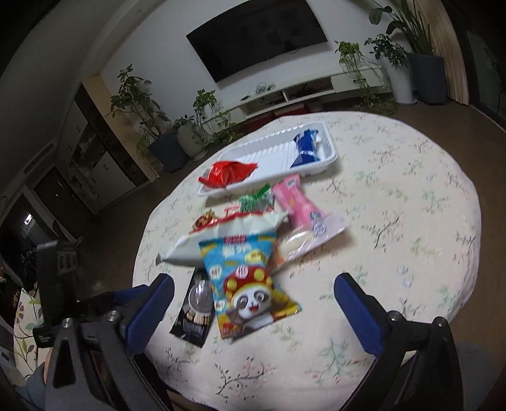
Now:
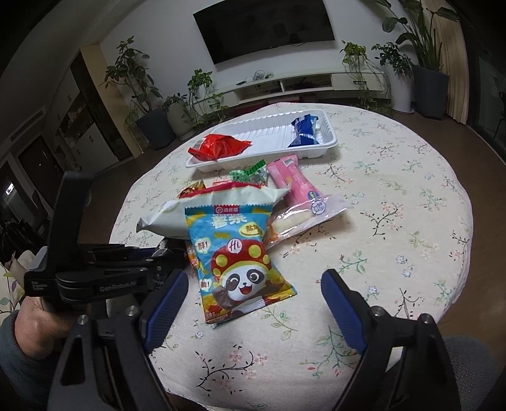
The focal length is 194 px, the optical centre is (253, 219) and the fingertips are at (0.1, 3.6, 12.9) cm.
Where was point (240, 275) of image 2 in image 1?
[248, 296]
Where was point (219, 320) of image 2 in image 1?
[232, 335]
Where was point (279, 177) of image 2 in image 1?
[283, 200]
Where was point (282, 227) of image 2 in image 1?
[287, 250]
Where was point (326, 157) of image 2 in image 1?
[328, 171]
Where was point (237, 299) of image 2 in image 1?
[246, 316]
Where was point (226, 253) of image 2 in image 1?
[235, 278]
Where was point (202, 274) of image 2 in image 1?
[217, 297]
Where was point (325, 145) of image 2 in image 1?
[325, 161]
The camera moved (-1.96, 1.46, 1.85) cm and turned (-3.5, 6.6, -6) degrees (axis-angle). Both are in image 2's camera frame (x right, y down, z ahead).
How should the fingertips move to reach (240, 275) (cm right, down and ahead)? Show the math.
Same point in image 1: (248, 296)
Lens distortion: small
Corrected for the turn = (248, 296) rotated by (3.5, -6.6, 6) degrees = (218, 281)
Disparity in x = 218 - 240 = -22 px
Pixels from centre = 218 - 253 = -35 px
Depth = (focal length * move right - pixels from centre * move ahead) / disparity = (194 * (-1.96) - (-35) * 1.85) / (-22) = (-380.24 - (-64.75)) / (-22) = -315.49 / (-22) = 14.3 cm
Right of the camera ≈ -1.0 cm
Down from the camera ≈ 4.3 cm
From the fingertips = (right, down, depth) - fingertips = (-1.0, 4.3, 14.3) - (0.1, 3.6, 12.9) = (-1.1, 0.7, 1.4) cm
Is that point where the fingertips would close? maybe
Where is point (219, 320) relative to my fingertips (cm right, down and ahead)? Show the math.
Same point in image 1: (232, 335)
Lens distortion: significant, but it mostly cancels in the depth
Corrected for the turn = (232, 335) rotated by (3.5, -6.6, 6) degrees = (199, 318)
Disparity in x = 199 - 219 = -20 px
Pixels from centre = 199 - 253 = -54 px
Depth = (focal length * move right - pixels from centre * move ahead) / disparity = (194 * (-1.96) - (-54) * 1.85) / (-20) = (-380.24 - (-99.9)) / (-20) = -280.34 / (-20) = 14.0 cm
Right of the camera ≈ -2.8 cm
Down from the camera ≈ 8.1 cm
From the fingertips = (right, down, depth) - fingertips = (-2.8, 8.1, 14.0) - (0.1, 3.6, 12.9) = (-2.9, 4.5, 1.1) cm
Is that point where the fingertips would close? no
